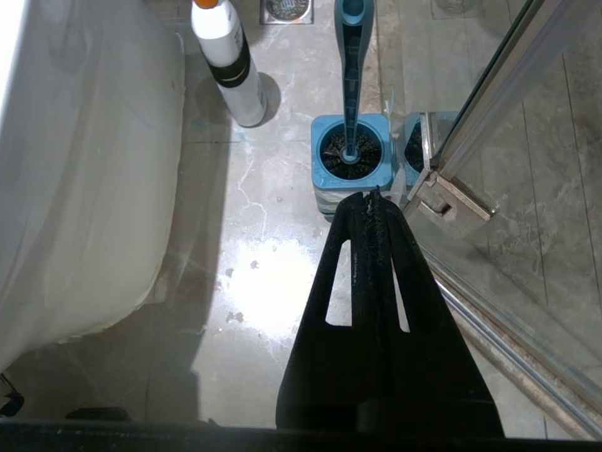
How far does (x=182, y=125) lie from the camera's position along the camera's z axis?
2.423ft

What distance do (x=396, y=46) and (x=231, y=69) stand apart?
287 millimetres

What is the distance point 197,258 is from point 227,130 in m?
0.234

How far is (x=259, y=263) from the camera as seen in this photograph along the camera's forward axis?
0.656 metres

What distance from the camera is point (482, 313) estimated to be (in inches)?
22.78

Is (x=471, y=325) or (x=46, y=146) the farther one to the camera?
(x=471, y=325)

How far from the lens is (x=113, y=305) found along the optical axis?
22.60 inches

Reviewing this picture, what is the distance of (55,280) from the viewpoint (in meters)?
0.418

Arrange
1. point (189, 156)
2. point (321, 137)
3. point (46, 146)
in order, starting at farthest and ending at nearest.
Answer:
point (189, 156) > point (321, 137) > point (46, 146)

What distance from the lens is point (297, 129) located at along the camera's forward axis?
0.707 meters

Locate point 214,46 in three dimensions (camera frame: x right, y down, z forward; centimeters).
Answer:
(-11.1, -23.1, 52.3)

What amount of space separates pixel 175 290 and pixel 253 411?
8.82 inches

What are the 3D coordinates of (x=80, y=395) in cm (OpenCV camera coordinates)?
(-33.9, 26.1, 63.4)

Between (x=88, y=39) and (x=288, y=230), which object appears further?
(x=288, y=230)

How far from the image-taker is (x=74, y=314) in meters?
0.492

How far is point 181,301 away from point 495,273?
49.1 cm

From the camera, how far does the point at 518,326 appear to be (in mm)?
564

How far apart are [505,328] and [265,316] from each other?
36.0 cm

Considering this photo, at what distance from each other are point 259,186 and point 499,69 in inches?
20.39

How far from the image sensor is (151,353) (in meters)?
0.638

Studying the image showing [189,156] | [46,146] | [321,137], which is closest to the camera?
[46,146]

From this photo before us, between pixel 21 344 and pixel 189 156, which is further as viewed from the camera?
pixel 189 156

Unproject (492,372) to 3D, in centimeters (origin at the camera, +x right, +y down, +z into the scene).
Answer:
(28.8, 22.0, 58.3)
